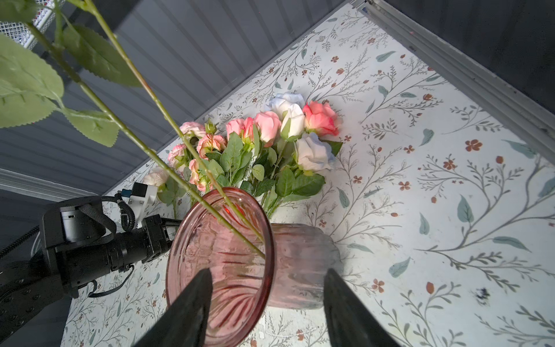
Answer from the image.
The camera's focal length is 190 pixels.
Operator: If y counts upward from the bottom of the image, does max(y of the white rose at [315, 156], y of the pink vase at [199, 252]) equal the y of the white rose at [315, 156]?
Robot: yes
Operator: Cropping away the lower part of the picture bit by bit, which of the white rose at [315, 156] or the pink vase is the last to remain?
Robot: the white rose
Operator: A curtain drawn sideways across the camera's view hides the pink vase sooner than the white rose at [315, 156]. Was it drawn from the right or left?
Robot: left
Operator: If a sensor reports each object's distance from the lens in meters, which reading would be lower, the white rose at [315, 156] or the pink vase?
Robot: the pink vase
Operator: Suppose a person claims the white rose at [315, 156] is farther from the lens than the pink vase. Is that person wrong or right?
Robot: right
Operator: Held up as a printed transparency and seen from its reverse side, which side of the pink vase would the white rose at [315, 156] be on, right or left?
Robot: left
